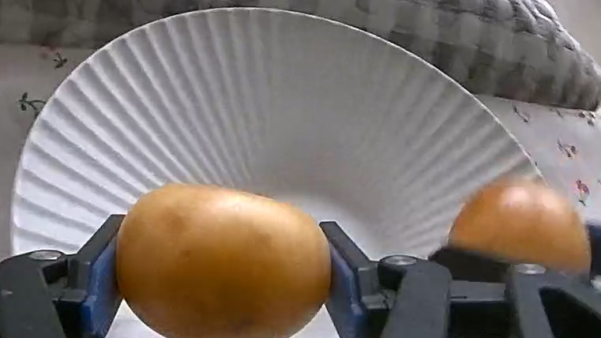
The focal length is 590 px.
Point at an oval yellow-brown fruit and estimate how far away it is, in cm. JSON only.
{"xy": [215, 266], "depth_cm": 11.3}
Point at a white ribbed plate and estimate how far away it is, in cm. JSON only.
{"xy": [312, 113], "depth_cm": 25.2}
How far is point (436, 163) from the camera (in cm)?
24.6
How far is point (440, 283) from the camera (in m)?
0.091
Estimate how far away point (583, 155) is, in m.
0.327
